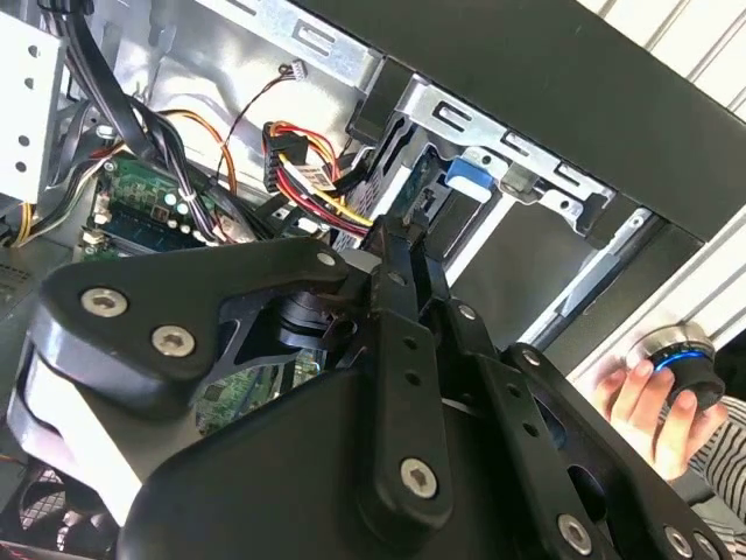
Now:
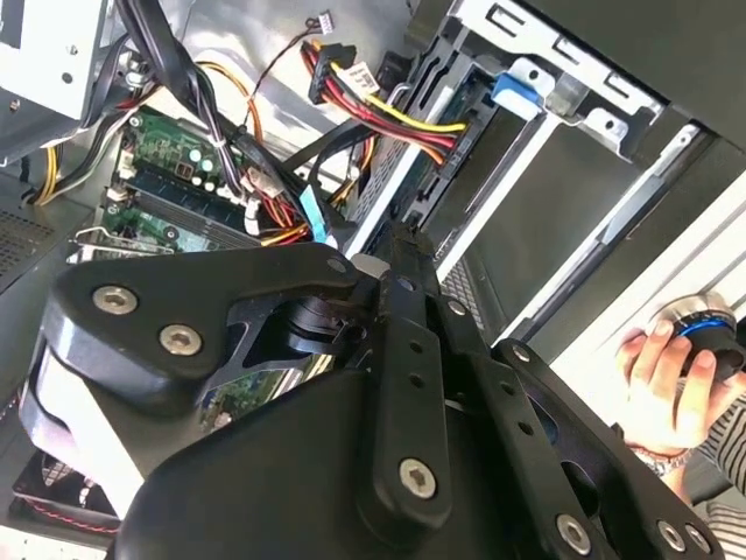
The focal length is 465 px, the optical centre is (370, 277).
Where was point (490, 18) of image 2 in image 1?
[437, 114]
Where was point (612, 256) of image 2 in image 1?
[569, 328]
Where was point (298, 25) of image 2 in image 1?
[271, 71]
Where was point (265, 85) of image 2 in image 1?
[239, 129]
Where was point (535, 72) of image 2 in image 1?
[488, 158]
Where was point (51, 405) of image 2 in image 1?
on the gripper
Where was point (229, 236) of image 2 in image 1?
hidden
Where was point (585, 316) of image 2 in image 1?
hidden
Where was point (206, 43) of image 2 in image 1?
[180, 89]
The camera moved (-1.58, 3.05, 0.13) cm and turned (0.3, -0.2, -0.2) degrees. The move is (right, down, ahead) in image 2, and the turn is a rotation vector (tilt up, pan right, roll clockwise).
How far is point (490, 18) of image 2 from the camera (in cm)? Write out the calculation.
Same point in image 1: (437, 114)
Lens distortion: small
Corrected for the turn = (437, 114) rotated by (-0.3, 0.2, 0.2) degrees = (439, 117)
Parallax in y = 117 - 18 = 99 px
Pixels from centre = 117 - 277 = -160 px
Depth = (focal length · move down - pixels from centre · move ahead) / parallax = (465 · 3.05 - (-160) · 0.13) / 99 = (1418.25 - (-20.8)) / 99 = 1439.05 / 99 = 14.5 cm
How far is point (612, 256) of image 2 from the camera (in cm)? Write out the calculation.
Same point in image 1: (569, 328)
Lens distortion: small
Corrected for the turn = (569, 328) rotated by (-0.3, 0.2, 0.2) degrees = (571, 331)
Parallax in y = 331 - 256 = 75 px
Pixels from centre = 331 - 277 = 54 px
Depth = (focal length · move down - pixels from centre · move ahead) / parallax = (465 · 3.05 - 54 · 0.13) / 75 = (1418.25 - 7.02) / 75 = 1411.23 / 75 = 18.8 cm
